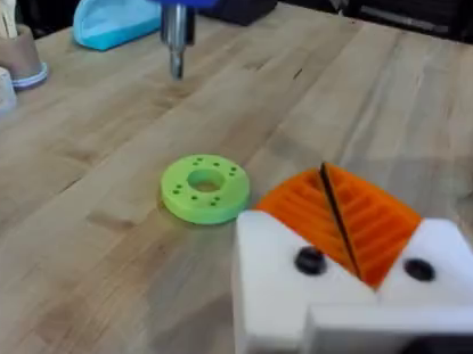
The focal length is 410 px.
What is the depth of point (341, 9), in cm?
186.5
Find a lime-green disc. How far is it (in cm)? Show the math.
Position in the image: (205, 182)
Edges: (161, 189), (249, 189)
Apparent size = 249 - 161 = 88 px
Actual size ~ 8.5 cm
Distance from the camera = focal length * actual size / apparent size = 410 * 8.5 / 88 = 39.6 cm
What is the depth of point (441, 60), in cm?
74.9
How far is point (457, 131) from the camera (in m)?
0.555
